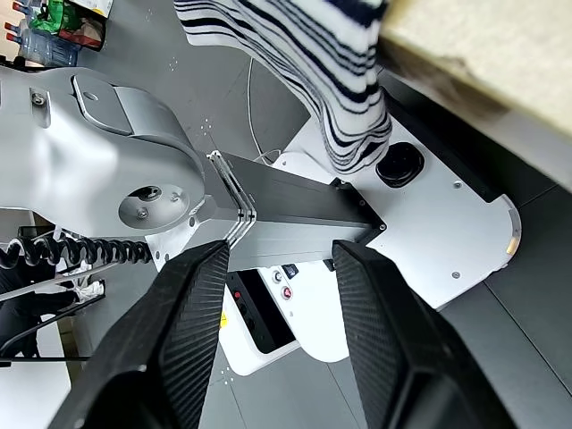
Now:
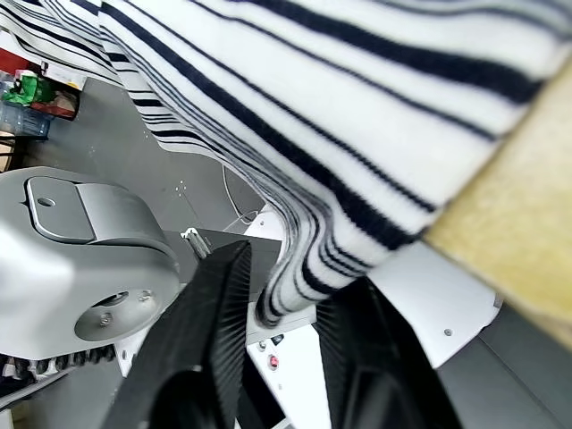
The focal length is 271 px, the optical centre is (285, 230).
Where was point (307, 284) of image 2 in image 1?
moved
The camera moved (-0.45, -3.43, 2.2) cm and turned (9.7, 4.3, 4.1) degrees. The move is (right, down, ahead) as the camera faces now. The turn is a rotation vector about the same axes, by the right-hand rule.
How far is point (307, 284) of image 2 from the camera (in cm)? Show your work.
Same point in image 1: it moved, so can't triangulate
Depth: about 7.0 cm
